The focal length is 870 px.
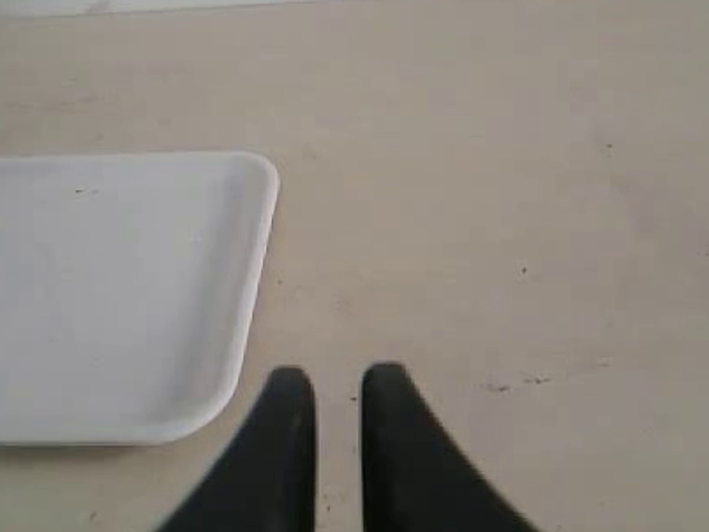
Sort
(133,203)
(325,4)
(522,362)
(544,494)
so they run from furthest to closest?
1. (325,4)
2. (133,203)
3. (522,362)
4. (544,494)

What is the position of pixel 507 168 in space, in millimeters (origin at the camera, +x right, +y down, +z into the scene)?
(80, -52, 456)

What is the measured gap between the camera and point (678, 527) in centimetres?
29.5

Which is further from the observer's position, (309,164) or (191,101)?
(191,101)

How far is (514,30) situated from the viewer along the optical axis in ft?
1.895

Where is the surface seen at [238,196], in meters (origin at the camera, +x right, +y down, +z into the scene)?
(-0.060, -0.036, 0.450)

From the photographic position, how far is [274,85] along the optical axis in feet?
1.789

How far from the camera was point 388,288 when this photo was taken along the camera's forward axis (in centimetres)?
39.2

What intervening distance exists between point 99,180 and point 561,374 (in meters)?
0.268

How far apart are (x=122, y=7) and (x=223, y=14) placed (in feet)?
0.262

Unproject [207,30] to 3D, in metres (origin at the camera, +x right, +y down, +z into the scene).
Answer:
(-0.106, -0.170, 0.614)

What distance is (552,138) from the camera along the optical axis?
474 millimetres

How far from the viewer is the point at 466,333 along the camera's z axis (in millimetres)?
367

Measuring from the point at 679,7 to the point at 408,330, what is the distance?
1.162 ft

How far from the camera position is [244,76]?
0.557 metres

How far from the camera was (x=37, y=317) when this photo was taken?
1.289 feet

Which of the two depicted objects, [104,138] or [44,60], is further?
[44,60]

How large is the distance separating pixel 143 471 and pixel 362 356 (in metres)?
0.096

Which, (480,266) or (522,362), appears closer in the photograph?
(522,362)

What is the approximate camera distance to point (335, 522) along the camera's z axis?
30.5cm

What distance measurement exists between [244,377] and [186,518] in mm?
277

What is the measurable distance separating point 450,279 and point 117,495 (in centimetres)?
16.6

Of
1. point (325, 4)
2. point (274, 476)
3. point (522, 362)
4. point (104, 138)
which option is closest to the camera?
point (274, 476)
